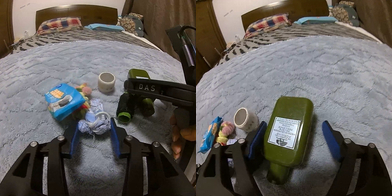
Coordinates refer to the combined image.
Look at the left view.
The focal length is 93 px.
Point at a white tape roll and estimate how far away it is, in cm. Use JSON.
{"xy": [106, 82], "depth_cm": 17.0}
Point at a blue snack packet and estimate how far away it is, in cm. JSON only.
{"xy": [63, 101], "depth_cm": 10.3}
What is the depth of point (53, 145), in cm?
6.5
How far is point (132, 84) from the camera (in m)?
0.113
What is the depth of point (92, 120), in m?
0.109
